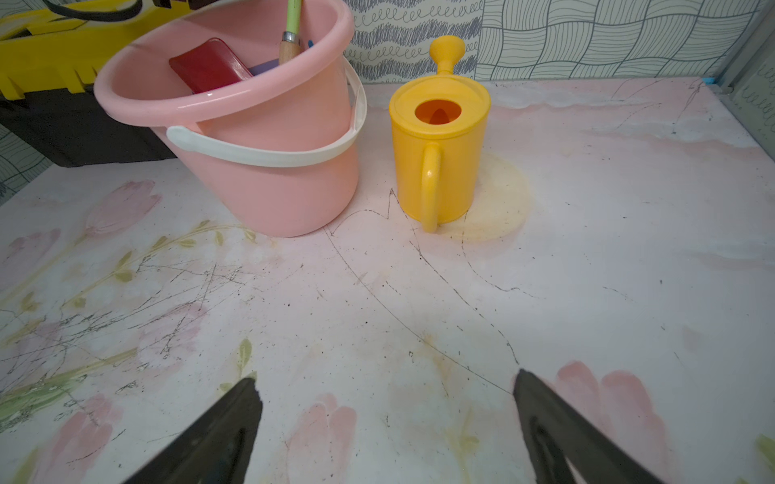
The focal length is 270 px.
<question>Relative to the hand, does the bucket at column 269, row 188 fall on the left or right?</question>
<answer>Left.</answer>
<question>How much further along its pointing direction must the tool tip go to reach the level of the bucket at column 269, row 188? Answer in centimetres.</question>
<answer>18.4 cm.</answer>
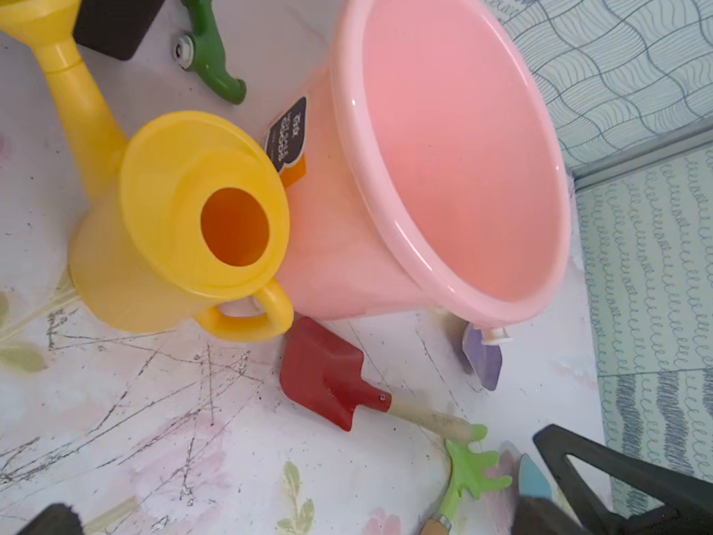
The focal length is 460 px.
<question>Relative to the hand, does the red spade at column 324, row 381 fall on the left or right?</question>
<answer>Right.</answer>
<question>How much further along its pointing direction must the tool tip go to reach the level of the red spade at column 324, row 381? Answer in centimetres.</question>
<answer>24.4 cm.</answer>
